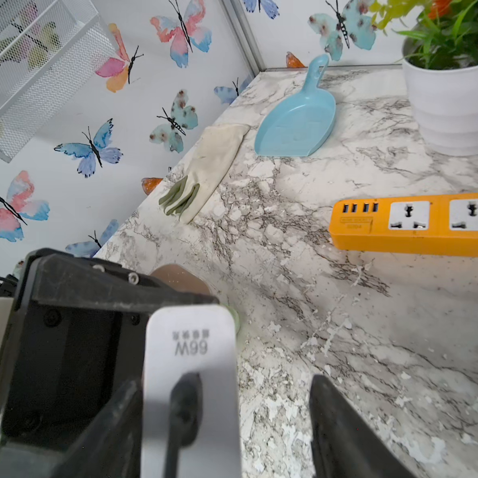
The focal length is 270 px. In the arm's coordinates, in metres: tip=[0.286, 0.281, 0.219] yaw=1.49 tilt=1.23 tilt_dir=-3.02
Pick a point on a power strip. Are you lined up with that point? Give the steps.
Power strip: at (453, 225)
Going straight down, the gripper lands at: (219, 393)
Offset right in the image ≈ 0.150 m
Offset up in the image ≈ 0.153 m
Image right, in the arm's axes = (cos(yaw), sin(yaw)) = (cos(1.49), sin(1.49)) = (0.081, 0.997)
Image up, in the arm's axes = (-sin(yaw), cos(yaw)) = (-0.997, 0.081)
Move = offset right · image right + offset up · image up = 0.150 · (0.081, 0.997) + 0.153 · (-0.997, 0.081) = (-0.140, 0.162) m
New position = tip + move = (0.286, 0.281) + (-0.140, 0.162) = (0.146, 0.443) m
Length of the move = √((-0.140)² + 0.162²) = 0.214 m
Lined up (within 0.02 m)? 0.214 ≥ 0.02, so no
